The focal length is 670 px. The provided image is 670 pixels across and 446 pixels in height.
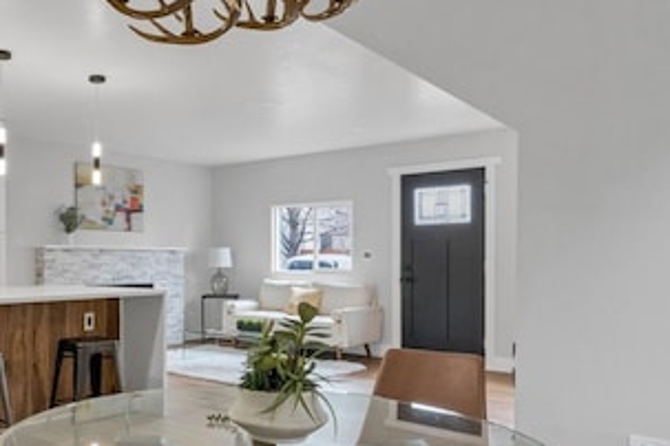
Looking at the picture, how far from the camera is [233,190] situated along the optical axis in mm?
9333

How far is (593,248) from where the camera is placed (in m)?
2.63

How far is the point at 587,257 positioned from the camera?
2.64 metres

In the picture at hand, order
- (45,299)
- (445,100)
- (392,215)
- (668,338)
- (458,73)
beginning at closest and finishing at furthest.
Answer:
1. (668,338)
2. (458,73)
3. (45,299)
4. (445,100)
5. (392,215)

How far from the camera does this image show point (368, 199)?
817 cm

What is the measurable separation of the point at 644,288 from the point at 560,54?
876 mm

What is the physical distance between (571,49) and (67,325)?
342cm

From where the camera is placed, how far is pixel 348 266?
831 centimetres

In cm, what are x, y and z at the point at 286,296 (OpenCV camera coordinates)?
(-63, 91, 821)

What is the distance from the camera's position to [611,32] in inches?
103

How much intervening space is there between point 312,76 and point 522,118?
2.50 metres

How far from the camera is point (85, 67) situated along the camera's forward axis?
4.48 m

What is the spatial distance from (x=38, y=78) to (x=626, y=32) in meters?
3.76

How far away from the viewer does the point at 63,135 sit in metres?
6.96

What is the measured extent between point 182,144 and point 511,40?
542cm

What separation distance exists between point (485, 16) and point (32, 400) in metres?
3.46

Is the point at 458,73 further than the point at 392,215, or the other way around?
the point at 392,215

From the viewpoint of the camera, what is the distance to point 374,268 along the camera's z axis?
26.5 ft

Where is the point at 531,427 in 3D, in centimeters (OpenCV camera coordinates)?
(71, 78, 272)

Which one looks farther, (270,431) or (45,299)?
(45,299)

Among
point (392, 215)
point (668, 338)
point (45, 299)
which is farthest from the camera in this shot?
point (392, 215)

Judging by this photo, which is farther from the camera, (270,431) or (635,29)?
(635,29)

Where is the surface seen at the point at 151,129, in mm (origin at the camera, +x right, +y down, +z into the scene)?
(-1883, -960, 6724)
